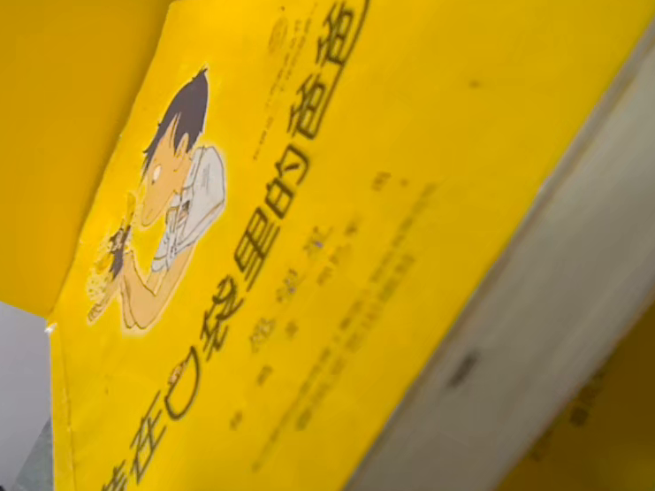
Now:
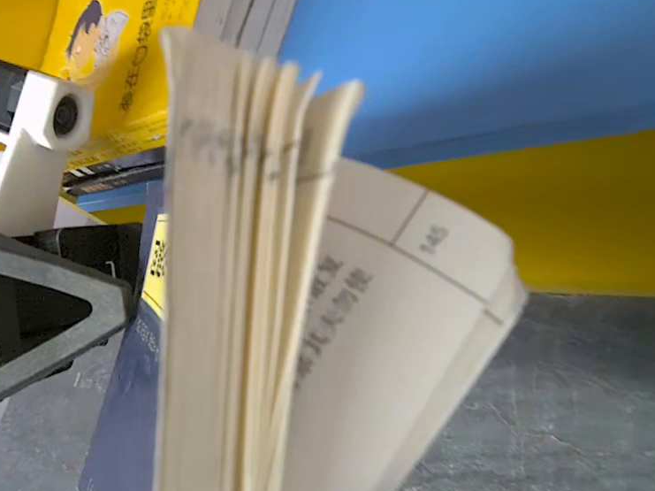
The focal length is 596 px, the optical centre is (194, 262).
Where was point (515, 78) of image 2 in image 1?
out of view
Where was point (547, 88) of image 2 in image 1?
out of view
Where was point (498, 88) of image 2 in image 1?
out of view
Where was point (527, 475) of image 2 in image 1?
out of view
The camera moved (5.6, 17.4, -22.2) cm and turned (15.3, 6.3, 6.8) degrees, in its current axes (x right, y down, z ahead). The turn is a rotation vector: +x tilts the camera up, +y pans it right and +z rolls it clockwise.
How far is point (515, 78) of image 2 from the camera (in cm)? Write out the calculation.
In image 1: out of view, so can't triangulate
Depth ≈ 21.7 cm
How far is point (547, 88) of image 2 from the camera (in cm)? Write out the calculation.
In image 1: out of view, so can't triangulate
Depth ≈ 20.5 cm
